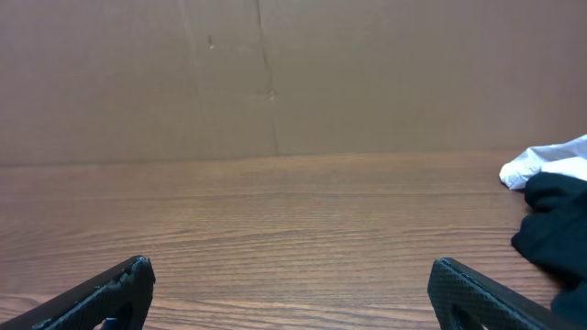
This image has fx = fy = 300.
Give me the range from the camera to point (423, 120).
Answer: 22.7 inches.
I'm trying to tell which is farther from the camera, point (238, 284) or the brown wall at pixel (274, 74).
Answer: The brown wall at pixel (274, 74).
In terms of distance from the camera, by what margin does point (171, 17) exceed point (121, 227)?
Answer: 3.5 inches.
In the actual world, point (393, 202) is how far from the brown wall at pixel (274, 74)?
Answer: 12.6 inches.
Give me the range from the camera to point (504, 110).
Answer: 21.7 inches.
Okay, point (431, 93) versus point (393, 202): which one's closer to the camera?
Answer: Point (393, 202).
